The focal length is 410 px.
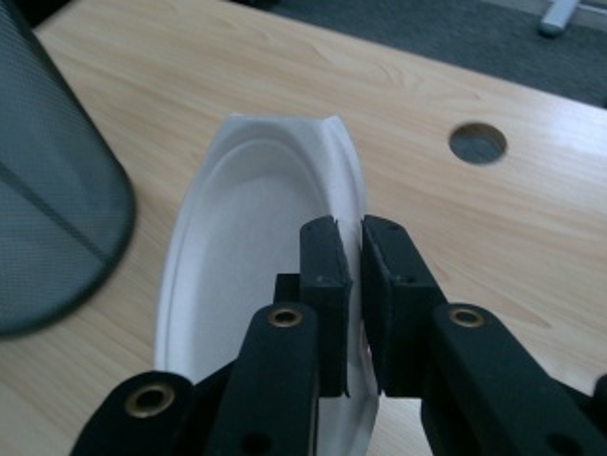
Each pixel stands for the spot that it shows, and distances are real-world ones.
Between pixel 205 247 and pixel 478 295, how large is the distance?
7.76 inches

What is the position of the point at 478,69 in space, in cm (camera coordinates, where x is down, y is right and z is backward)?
(-49.6, 55.0, -127.3)

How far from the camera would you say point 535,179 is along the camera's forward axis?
0.335 metres

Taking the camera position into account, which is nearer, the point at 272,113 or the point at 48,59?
the point at 48,59

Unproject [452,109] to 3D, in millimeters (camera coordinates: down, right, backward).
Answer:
(-112, 141, -385)

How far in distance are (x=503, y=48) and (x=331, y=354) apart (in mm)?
1510

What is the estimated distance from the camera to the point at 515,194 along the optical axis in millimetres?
331

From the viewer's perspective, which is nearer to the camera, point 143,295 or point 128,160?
point 143,295

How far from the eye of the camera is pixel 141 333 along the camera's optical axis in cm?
31.2

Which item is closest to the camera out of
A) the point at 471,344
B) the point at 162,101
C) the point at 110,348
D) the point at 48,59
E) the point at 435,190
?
the point at 471,344

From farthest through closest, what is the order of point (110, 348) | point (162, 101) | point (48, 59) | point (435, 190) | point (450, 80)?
point (162, 101) > point (450, 80) > point (435, 190) > point (110, 348) > point (48, 59)

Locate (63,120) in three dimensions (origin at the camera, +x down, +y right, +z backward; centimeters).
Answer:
(-6.8, -15.3, -26.4)

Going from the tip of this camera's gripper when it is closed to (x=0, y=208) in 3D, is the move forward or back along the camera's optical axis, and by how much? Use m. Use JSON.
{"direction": "forward", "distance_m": 0.126}

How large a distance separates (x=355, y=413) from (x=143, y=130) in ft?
1.317

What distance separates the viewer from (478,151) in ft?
1.188

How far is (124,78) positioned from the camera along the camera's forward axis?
47.0 centimetres

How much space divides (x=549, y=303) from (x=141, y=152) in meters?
0.375

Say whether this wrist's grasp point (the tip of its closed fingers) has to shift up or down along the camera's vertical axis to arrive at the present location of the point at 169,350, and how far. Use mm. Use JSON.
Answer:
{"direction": "down", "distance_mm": 55}

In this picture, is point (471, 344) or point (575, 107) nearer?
point (471, 344)

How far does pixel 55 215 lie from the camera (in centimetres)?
27.3

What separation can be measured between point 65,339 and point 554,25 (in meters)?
1.550

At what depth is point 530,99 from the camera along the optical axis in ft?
1.239

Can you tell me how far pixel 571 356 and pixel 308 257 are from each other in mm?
261

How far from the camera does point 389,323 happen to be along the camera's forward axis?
77mm

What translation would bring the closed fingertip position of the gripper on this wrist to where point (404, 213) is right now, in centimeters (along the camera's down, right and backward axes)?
(-1.8, 7.2, -22.3)

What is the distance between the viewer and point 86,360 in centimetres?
30.7

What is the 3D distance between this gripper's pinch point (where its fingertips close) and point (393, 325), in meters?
0.038
